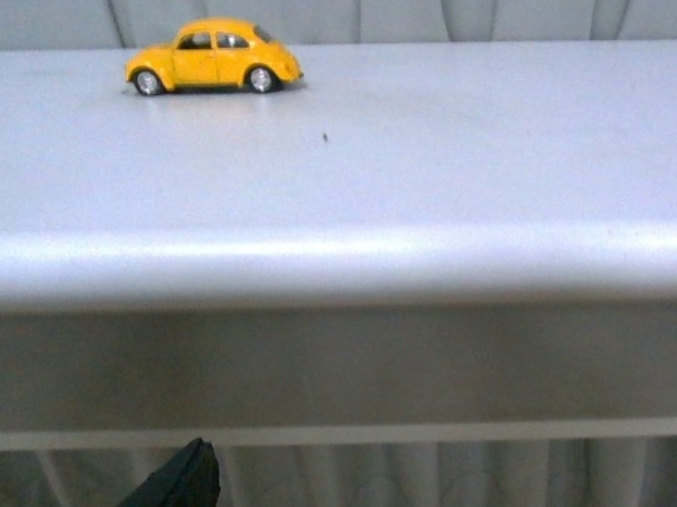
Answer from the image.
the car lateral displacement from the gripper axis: 0.119 m left
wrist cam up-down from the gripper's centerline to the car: 0.022 m up
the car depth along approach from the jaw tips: 0.343 m
